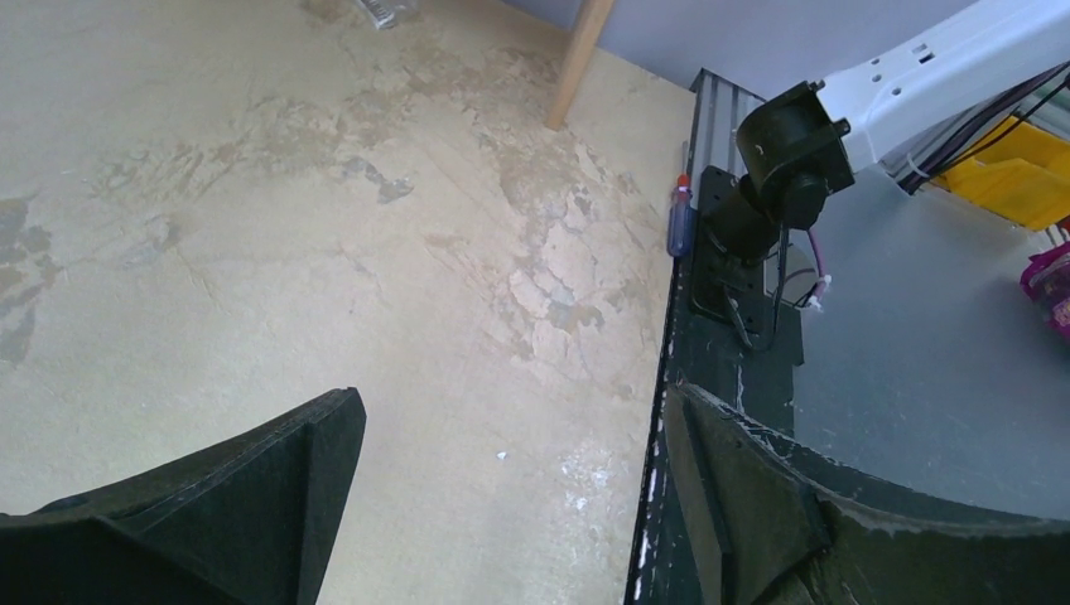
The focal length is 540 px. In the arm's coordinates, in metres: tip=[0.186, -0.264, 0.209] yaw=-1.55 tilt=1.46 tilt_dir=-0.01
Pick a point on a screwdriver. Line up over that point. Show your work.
Screwdriver: pixel (681, 214)
Where the gripper would land: (427, 551)
Error right in the image ≈ 0.196 m
Error up in the image ≈ 0.303 m
Image right, in the arm's axes = (cos(yaw), sin(yaw)) = (cos(-1.55), sin(-1.55)) = (0.021, -1.000)
Image up, in the arm's axes = (-sin(yaw), cos(yaw)) = (1.000, 0.021)
Move = error right × image right + error up × image up = 0.196 × (0.021, -1.000) + 0.303 × (1.000, 0.021) = (0.307, -0.190) m
Target = tip + move = (0.186, -0.264) + (0.307, -0.190) = (0.493, -0.454) m
Length of the move = √(0.307² + (-0.190)²) = 0.361 m
Lined up already (within 0.02 m)? 0.361 ≥ 0.02, so no
